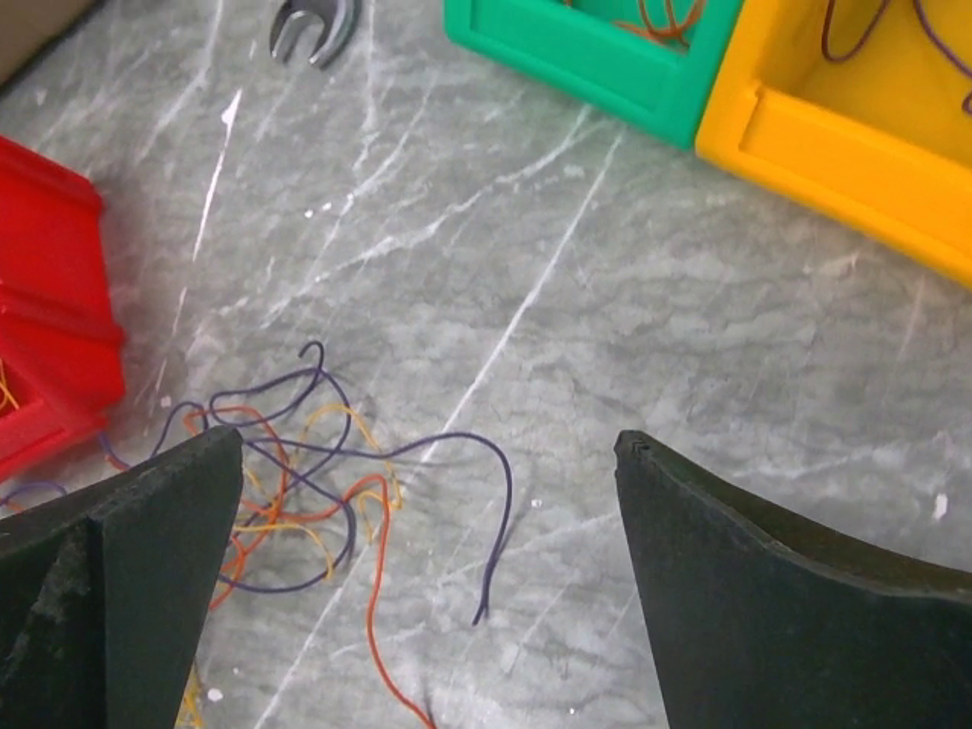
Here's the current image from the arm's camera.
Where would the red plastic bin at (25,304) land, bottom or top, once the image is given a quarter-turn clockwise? top
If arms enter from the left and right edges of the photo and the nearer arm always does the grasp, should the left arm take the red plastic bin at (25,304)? yes
